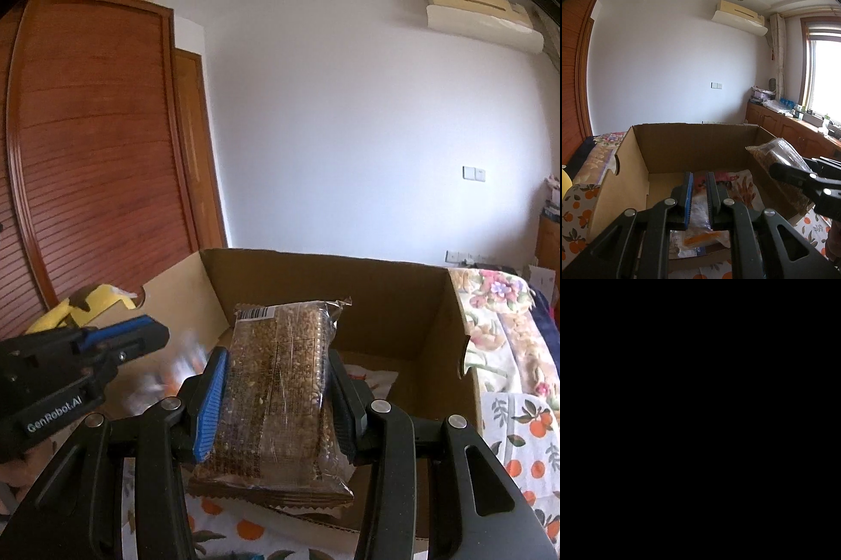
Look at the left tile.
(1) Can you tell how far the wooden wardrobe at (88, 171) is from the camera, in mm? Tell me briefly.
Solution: Measured from the camera, the wooden wardrobe at (88, 171) is 634 mm away.
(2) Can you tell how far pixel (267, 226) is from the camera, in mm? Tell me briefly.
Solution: Measured from the camera, pixel (267, 226) is 2110 mm away.
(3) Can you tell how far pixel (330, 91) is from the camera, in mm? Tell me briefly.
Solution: Measured from the camera, pixel (330, 91) is 1437 mm away.
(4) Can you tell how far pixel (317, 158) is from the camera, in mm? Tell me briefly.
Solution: Measured from the camera, pixel (317, 158) is 1707 mm away.
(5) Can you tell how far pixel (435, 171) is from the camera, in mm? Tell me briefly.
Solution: Measured from the camera, pixel (435, 171) is 1416 mm away.
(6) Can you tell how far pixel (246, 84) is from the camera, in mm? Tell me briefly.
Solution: Measured from the camera, pixel (246, 84) is 1607 mm away.
